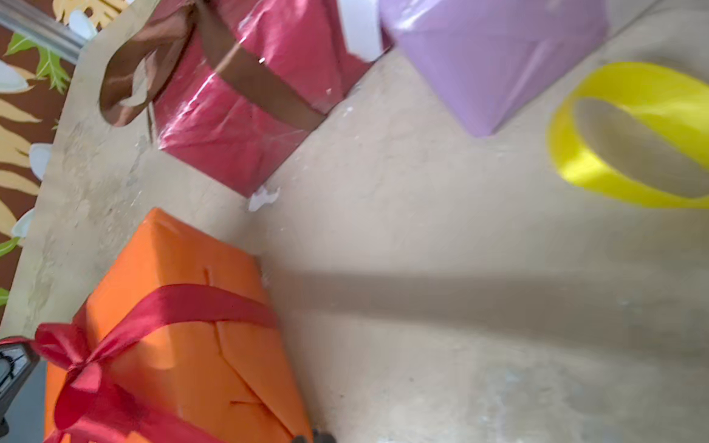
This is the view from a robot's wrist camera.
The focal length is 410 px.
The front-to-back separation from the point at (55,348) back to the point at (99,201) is 254 millimetres.
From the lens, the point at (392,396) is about 191 millimetres away.
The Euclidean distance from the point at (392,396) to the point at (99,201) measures 428 millimetres.
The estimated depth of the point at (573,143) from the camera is 150 millimetres.
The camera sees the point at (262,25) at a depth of 205 millimetres.
